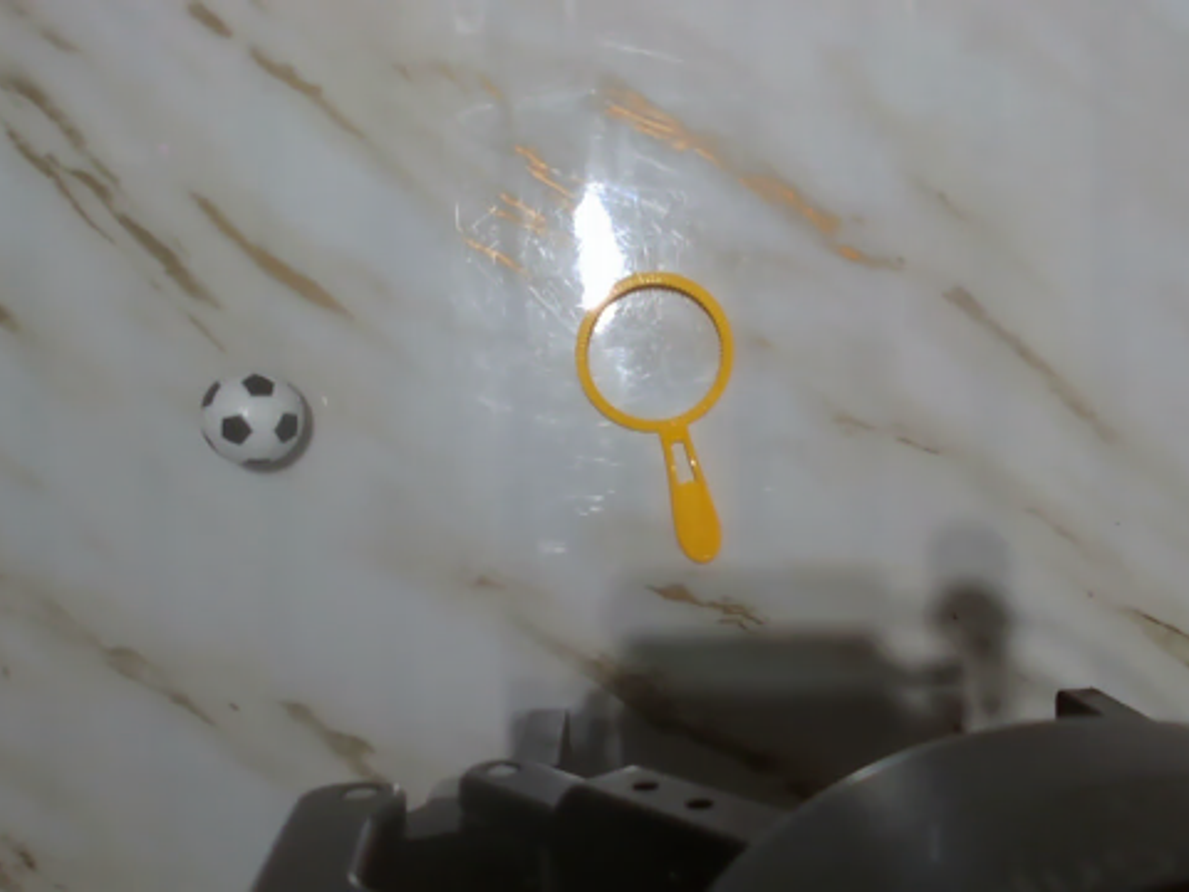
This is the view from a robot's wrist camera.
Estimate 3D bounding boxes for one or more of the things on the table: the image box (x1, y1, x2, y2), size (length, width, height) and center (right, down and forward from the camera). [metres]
- small soccer ball: [201, 374, 307, 468], [0.033, 0.032, 0.034], [-0.122, -0.010, 0.412] m

